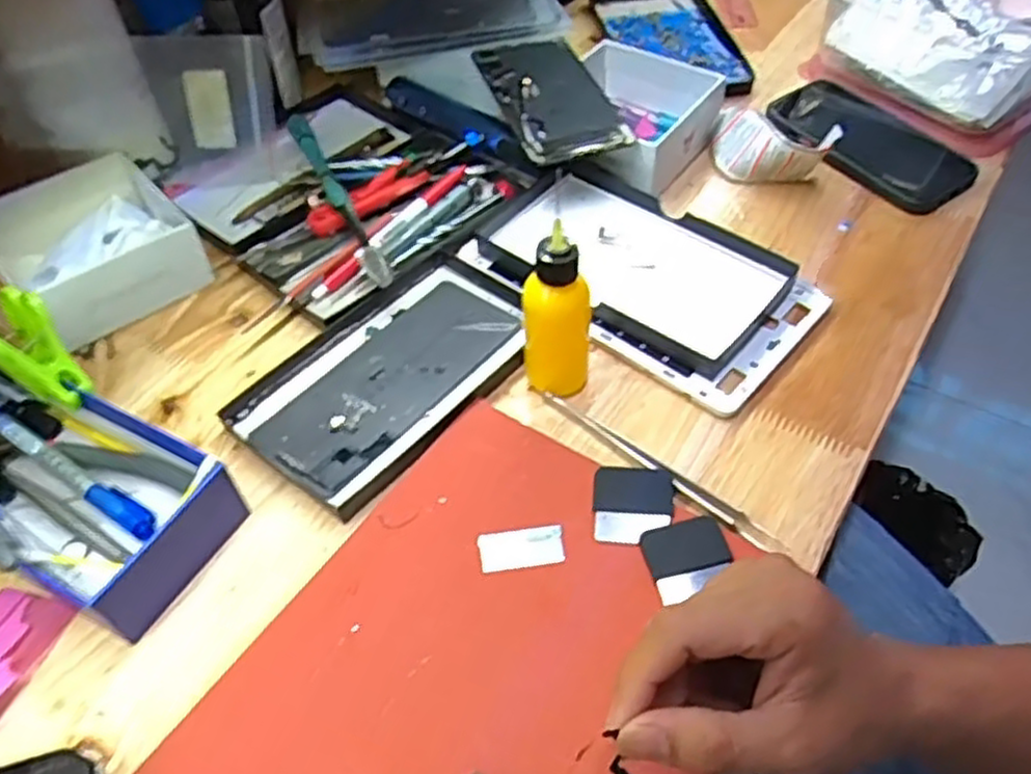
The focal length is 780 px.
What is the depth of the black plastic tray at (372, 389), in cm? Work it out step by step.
Edges: (281, 474), (492, 281)
Real size across the view ≈ 16.4 cm
Size in the image = √((492 - 281)² + (474 - 281)²) = 286 px
Depth = focal length × real size / size in the image = 780 × 16.4 / 286 = 44.7 cm
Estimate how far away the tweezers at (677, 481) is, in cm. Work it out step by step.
Edges: (544, 393), (780, 551)
Real size across the view ≈ 15.0 cm
Size in the image = √((780 - 544)² + (551 - 393)²) = 284 px
Depth = focal length × real size / size in the image = 780 × 15.0 / 284 = 41.2 cm
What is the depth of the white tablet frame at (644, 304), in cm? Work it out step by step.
Edges: (522, 196), (787, 356)
Real size across the view ≈ 19.5 cm
Size in the image = √((787 - 522)² + (356 - 196)²) = 310 px
Depth = focal length × real size / size in the image = 780 × 19.5 / 310 = 49.1 cm
